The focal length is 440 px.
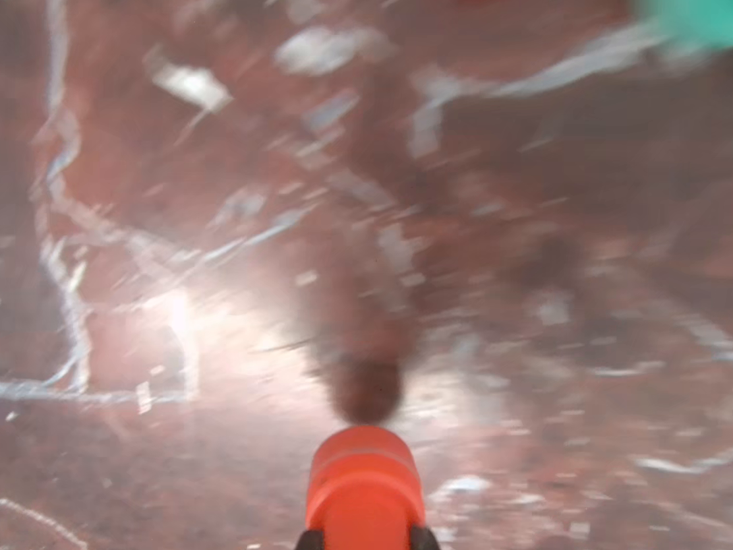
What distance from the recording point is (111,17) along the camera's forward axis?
3.78 inches

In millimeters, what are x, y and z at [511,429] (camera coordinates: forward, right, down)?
(124, 41, 41)

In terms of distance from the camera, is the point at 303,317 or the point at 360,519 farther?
the point at 303,317

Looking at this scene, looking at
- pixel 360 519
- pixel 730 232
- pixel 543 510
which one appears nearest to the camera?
pixel 360 519

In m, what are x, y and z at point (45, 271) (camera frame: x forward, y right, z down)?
(0.114, -0.083, -0.001)

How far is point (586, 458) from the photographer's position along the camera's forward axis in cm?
12.6

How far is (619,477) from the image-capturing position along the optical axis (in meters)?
0.128

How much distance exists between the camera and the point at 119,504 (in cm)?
13.6

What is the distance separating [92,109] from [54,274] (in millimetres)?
41

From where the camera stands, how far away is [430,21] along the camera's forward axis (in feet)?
0.310

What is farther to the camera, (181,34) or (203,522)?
(203,522)

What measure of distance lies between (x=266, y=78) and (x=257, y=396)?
0.250 ft

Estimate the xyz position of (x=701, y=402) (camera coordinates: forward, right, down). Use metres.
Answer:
(0.120, 0.091, 0.033)

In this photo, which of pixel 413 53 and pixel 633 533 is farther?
pixel 633 533

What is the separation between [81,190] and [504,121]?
0.100 metres

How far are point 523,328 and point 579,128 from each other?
46mm

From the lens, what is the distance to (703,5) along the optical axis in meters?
0.079

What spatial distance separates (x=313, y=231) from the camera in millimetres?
109

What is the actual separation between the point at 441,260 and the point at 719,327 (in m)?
0.073

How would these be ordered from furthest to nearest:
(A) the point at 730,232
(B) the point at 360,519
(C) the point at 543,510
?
(C) the point at 543,510
(A) the point at 730,232
(B) the point at 360,519

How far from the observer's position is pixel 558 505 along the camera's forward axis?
13.2 cm

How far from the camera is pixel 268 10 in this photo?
9.5cm

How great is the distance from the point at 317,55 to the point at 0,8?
0.222ft
